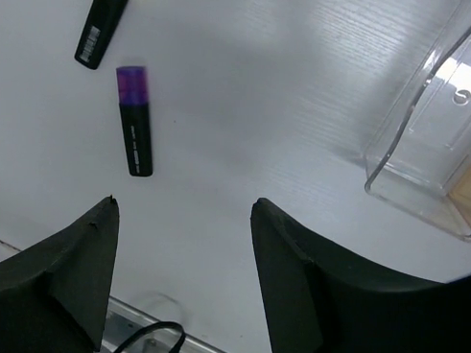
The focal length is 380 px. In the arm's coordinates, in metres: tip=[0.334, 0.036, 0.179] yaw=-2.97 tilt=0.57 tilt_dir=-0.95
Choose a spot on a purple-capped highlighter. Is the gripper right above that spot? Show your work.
Purple-capped highlighter: at (135, 122)
Where the gripper would land: (246, 101)
Offset right in the picture ≈ -0.098 m
Offset up in the picture ≈ -0.022 m
Picture right, in the arm's axes = (cos(yaw), sin(yaw)) = (cos(-2.97), sin(-2.97)) = (-0.985, -0.171)
Picture up, in the arm's axes = (-sin(yaw), cos(yaw)) = (0.171, -0.985)
Move = offset right × picture right + offset up × picture up = -0.098 × (-0.985, -0.171) + (-0.022) × (0.171, -0.985) = (0.093, 0.038) m
Goal = tip + move = (0.334, 0.036) + (0.093, 0.038) = (0.427, 0.074) m
Length of the move = √(0.093² + 0.038²) = 0.100 m
Lined up (within 0.02 m)? 0.100 ≥ 0.02, so no
